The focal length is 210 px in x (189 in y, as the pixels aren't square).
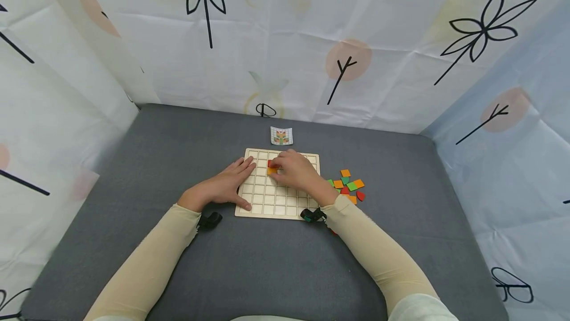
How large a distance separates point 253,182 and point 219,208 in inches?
4.35

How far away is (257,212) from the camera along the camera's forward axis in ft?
1.71

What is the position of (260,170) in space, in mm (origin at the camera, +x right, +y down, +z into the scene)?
(-72, 34, 588)

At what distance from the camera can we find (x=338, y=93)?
625 millimetres

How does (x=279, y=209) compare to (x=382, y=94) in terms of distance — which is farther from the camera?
(x=382, y=94)

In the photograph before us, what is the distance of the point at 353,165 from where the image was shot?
2.108ft

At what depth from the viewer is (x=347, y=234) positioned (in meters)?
0.43

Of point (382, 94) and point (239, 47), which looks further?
point (382, 94)

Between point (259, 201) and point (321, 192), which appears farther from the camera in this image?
point (259, 201)

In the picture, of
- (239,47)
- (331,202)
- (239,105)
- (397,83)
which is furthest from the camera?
(239,105)

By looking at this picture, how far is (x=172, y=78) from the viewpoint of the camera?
1.848 feet

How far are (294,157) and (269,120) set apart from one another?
25.8 centimetres

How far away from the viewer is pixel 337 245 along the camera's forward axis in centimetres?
50.1

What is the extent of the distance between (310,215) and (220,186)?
0.714 feet

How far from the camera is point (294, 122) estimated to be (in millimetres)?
711

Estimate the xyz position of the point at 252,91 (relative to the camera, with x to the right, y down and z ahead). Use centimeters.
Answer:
(-10.4, -23.0, 63.4)

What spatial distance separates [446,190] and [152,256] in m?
0.78

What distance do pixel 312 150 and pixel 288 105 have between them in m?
0.18

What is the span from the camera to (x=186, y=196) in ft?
1.41

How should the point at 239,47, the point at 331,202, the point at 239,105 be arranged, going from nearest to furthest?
the point at 331,202 < the point at 239,47 < the point at 239,105

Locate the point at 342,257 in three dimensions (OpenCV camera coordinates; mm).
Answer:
(133, 255, 490)

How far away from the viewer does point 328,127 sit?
0.72m

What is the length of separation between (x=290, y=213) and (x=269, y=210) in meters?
0.06
